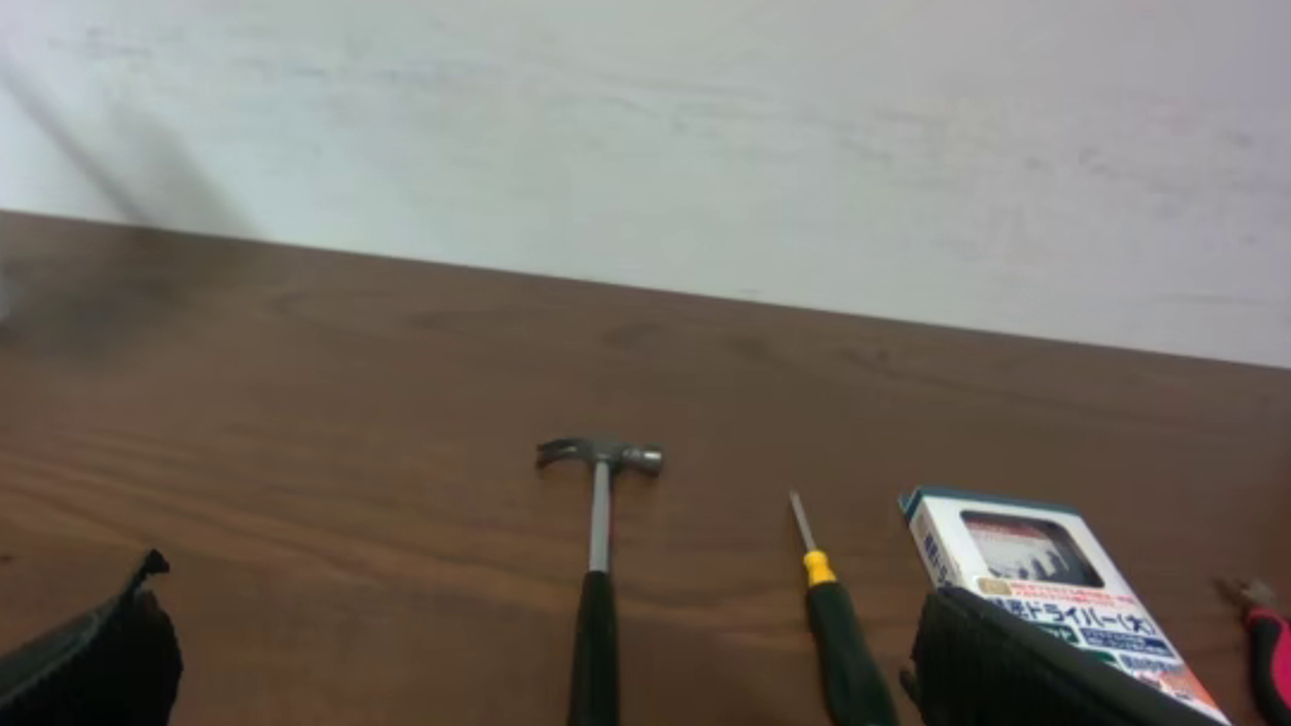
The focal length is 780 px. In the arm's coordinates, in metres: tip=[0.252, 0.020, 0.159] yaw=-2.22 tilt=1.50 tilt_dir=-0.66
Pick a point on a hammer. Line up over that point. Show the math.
Hammer: pixel (609, 454)
Where the gripper would land: below the picture
Gap right in the picture ~ 0.045 m
Gap up in the picture ~ 0.273 m
Picture right, in the arm's axes = (cos(yaw), sin(yaw)) = (cos(-2.22), sin(-2.22)) = (-0.605, -0.797)
Picture up, in the arm's axes = (-sin(yaw), cos(yaw)) = (0.797, -0.605)
Move = gap right * picture right + gap up * picture up = 0.045 * (-0.605, -0.797) + 0.273 * (0.797, -0.605) = (0.190, -0.201) m
Goal = tip + move = (0.252, 0.020) + (0.190, -0.201) = (0.442, -0.181) m
Distance to move = sqrt(0.190**2 + (-0.201)**2) = 0.277 m
Lined up before moving (within 0.02 m)? 0.277 >= 0.02, so no
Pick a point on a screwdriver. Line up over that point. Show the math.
Screwdriver: pixel (860, 700)
Where the gripper would land: below the picture
Gap right in the picture ~ 0.126 m
Gap up in the picture ~ 0.123 m
Picture right, in the arm's axes = (cos(yaw), sin(yaw)) = (cos(-2.22), sin(-2.22)) = (-0.605, -0.797)
Picture up, in the arm's axes = (-sin(yaw), cos(yaw)) = (0.797, -0.605)
Move = gap right * picture right + gap up * picture up = 0.126 * (-0.605, -0.797) + 0.123 * (0.797, -0.605) = (0.022, -0.175) m
Goal = tip + move = (0.252, 0.020) + (0.022, -0.175) = (0.274, -0.155) m
Distance to move = sqrt(0.022**2 + (-0.175)**2) = 0.176 m
Lined up before moving (within 0.02 m)? 0.176 >= 0.02, so no
